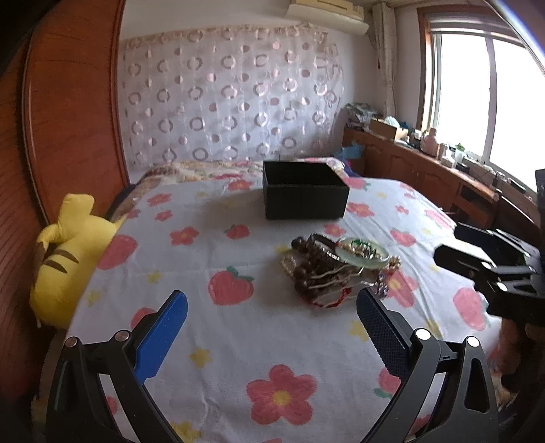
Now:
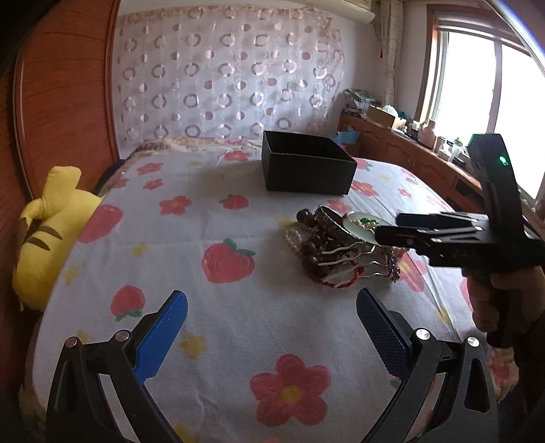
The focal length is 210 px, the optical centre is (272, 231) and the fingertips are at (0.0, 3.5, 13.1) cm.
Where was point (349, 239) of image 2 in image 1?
[337, 263]
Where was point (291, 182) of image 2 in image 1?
[288, 211]
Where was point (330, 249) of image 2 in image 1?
[320, 273]
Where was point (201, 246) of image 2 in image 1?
[207, 273]
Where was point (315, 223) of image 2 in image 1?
[307, 250]
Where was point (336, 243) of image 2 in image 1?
[325, 267]
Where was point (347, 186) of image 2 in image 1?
[342, 210]
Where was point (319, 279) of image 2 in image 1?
[310, 300]
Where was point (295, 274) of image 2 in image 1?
[288, 296]
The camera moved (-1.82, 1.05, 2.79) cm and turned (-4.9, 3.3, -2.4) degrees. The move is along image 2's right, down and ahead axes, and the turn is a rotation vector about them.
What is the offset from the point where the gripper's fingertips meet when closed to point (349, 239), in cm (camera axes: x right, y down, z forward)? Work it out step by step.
In image 1: (337, 263)
Lens distortion: small
With the camera's turn undone = (337, 263) rotated by (4.9, -3.3, 2.4) degrees = (322, 247)
Shift in x = 322 − 349 = -27 px
Pixels from centre = 322 − 272 = 50 px
Depth = (focal length × move right − pixels from centre × move ahead) ÷ shift = (210 × (-1.82) − 50 × 2.79) ÷ (-27) = (-382.2 − 139.5) ÷ (-27) = -521.7 ÷ (-27) = 19.3 cm
Right of the camera ≈ 7.5 cm
Down from the camera ≈ 0.7 cm
Offset = (right, down, depth) − fingertips = (7.5, 0.7, 19.3) − (0.0, 3.5, 13.1) = (7.5, -2.8, 6.2) cm
Between the fingers? no
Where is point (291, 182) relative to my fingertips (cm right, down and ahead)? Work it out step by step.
In image 1: (288, 211)
Lens distortion: small
With the camera's turn undone = (288, 211) rotated by (4.9, -3.3, 2.4) degrees = (277, 193)
Shift in x = 277 − 291 = -14 px
Pixels from centre = 277 − 272 = 5 px
Depth = (focal length × move right − pixels from centre × move ahead) ÷ shift = (210 × (-1.82) − 5 × 2.79) ÷ (-14) = (-382.2 − 13.95) ÷ (-14) = -396.15 ÷ (-14) = 28.3 cm
Right of the camera = (x − centre x) × depth ÷ focal length = (291 − 272) × 28.3 ÷ 210 = 2.6 cm
Down from the camera = (y − centre y) × depth ÷ focal length = (182 − 231) × 28.3 ÷ 210 = -6.6 cm
Offset = (right, down, depth) − fingertips = (2.6, -6.6, 28.3) − (0.0, 3.5, 13.1) = (2.6, -10.1, 15.2) cm
Between the fingers? no
